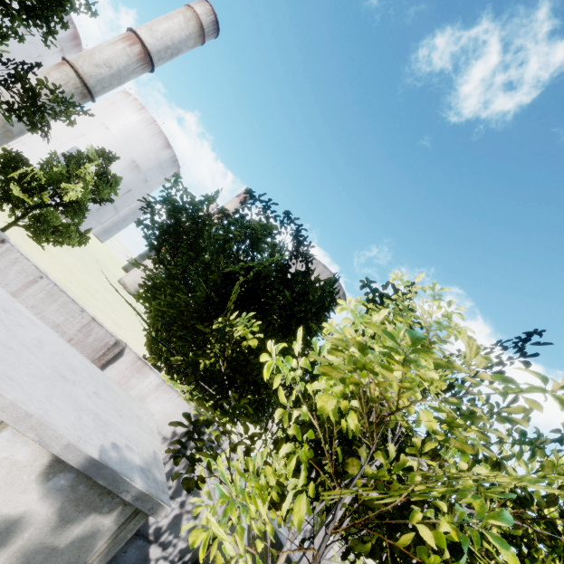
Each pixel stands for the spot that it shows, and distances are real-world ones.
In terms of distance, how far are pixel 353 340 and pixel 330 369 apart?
470mm

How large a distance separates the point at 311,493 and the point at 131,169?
92964 millimetres

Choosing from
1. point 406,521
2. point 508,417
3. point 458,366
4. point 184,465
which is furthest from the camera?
point 184,465

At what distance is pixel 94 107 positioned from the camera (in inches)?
3007

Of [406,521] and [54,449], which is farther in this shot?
[54,449]

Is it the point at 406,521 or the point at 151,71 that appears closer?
the point at 406,521

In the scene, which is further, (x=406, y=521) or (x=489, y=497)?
(x=489, y=497)

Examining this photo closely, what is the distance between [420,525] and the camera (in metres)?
2.09

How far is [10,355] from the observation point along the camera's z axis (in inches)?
122

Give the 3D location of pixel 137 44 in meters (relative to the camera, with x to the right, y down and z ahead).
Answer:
(-21.94, -35.94, 43.78)

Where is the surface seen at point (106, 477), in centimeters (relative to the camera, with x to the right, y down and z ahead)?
(-183, 204, 304)

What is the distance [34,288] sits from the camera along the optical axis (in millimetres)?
5529

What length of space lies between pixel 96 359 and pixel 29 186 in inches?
403

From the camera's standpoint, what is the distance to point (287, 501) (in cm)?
193

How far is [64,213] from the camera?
1362 cm

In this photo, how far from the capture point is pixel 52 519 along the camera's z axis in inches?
115

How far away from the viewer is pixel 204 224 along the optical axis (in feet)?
30.0

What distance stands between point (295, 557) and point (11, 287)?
7.46 m

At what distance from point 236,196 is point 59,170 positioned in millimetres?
64481

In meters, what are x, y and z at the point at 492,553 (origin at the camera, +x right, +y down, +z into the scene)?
(2.48, 3.21, 3.43)

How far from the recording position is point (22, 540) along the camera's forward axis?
2.82 metres

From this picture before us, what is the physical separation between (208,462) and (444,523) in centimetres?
306

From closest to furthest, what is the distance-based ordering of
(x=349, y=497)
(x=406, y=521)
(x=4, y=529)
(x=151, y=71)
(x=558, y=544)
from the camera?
(x=406, y=521), (x=558, y=544), (x=4, y=529), (x=349, y=497), (x=151, y=71)
